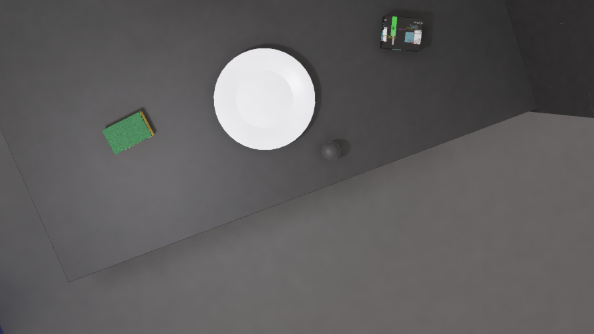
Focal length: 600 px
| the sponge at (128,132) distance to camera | 1.3 meters. |
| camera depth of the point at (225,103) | 1.4 meters. |
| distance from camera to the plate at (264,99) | 1.4 meters. |
